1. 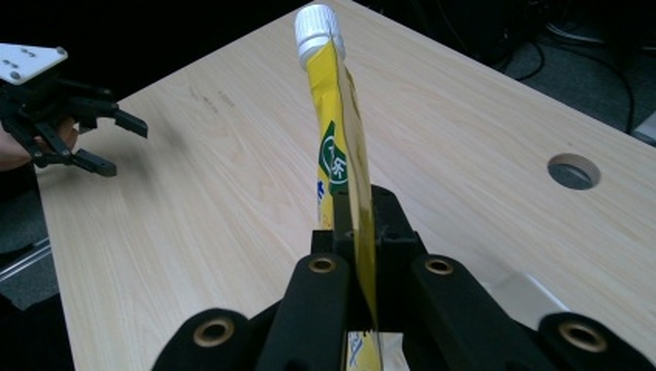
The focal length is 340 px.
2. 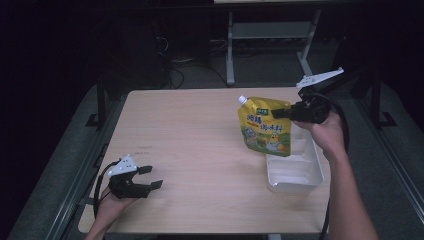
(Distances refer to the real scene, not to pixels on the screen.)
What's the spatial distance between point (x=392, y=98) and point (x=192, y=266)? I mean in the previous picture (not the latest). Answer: ~331 millimetres
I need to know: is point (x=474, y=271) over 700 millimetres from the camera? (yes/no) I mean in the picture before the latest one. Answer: no
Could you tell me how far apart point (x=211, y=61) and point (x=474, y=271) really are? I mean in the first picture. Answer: ~536 millimetres
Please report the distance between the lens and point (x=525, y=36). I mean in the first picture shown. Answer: ~1446 millimetres
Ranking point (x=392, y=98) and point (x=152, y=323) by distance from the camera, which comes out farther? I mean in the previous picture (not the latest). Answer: point (x=392, y=98)
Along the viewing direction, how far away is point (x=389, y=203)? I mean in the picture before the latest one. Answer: ~97 millimetres
